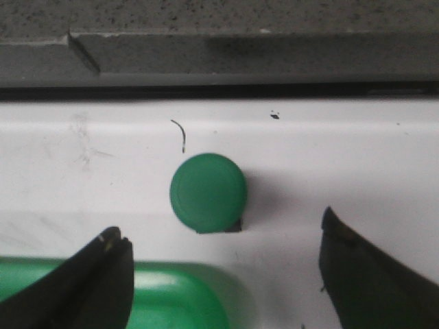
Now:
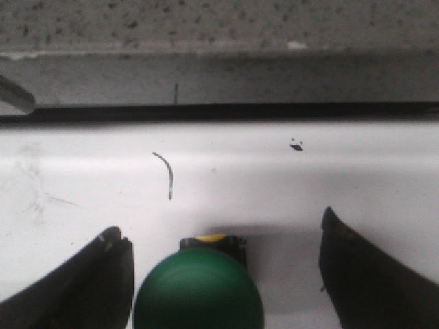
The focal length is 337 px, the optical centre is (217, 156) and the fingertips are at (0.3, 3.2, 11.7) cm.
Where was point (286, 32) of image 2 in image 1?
[259, 24]
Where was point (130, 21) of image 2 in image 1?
[173, 16]
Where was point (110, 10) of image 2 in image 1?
[162, 10]
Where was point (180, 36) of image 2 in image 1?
[201, 25]
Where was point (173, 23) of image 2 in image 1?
[197, 18]
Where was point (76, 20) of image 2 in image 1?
[142, 15]
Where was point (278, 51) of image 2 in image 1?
[255, 33]
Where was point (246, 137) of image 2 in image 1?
[239, 109]
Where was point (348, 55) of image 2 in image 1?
[294, 38]
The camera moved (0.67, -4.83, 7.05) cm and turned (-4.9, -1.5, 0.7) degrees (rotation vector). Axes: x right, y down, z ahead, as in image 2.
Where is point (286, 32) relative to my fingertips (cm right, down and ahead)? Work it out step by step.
Same point in image 1: (259, 24)
Lens distortion: small
Without the rotation = (259, 24) rotated by (4.9, 1.5, -0.7) degrees = (268, -12)
Shift in y = -12 - 32 = -44 px
Pixels from centre = -12 - 156 = -168 px
Depth = (focal length * move down - pixels from centre * move ahead) / shift = (337 * (-4.83) - (-168) * 7.05) / (-44) = (-1627.71 - (-1184.4)) / (-44) = -443.31 / (-44) = 10.1 cm
Right of the camera = (x - centre x) * depth / focal length = (286 - 217) * 10.1 / 337 = 2.1 cm
Down from the camera = (y - centre y) * depth / focal length = (32 - 156) * 10.1 / 337 = -3.7 cm
From the fingertips = (right, down, depth) - fingertips = (2.1, -3.7, 10.1) - (0.3, 3.2, 11.7) = (1.8, -6.9, -1.6) cm
Between the fingers? no
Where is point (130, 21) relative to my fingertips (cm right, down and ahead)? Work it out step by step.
Same point in image 1: (173, 16)
Lens distortion: small
Without the rotation = (173, 16) rotated by (4.9, 1.5, -0.7) degrees = (178, -18)
Shift in x = 178 - 130 = 48 px
Pixels from centre = 178 - 217 = -39 px
Depth = (focal length * move right - pixels from centre * move ahead) / shift = (337 * 0.67 - (-39) * 7.05) / 48 = (225.79 - (-274.95)) / 48 = 500.74 / 48 = 10.4 cm
Right of the camera = (x - centre x) * depth / focal length = (130 - 217) * 10.4 / 337 = -2.7 cm
Down from the camera = (y - centre y) * depth / focal length = (21 - 156) * 10.4 / 337 = -4.2 cm
From the fingertips = (right, down, depth) - fingertips = (-2.7, -4.2, 10.4) - (0.3, 3.2, 11.7) = (-3.0, -7.4, -1.3) cm
Between the fingers? no
